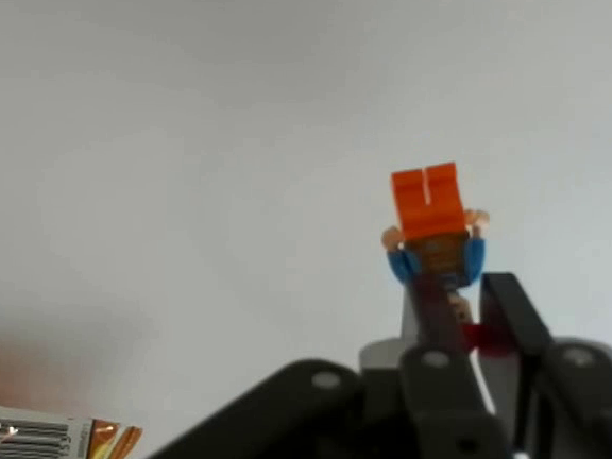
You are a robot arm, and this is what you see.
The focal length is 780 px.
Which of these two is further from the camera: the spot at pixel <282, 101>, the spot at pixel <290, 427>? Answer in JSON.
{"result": "spot at pixel <282, 101>"}
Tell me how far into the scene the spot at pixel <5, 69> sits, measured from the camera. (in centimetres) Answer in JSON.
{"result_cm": 19.2}
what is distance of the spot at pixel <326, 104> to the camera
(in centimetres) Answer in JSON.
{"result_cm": 20.6}
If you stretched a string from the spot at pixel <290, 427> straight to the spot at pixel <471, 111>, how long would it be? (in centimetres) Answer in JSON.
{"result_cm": 13.0}
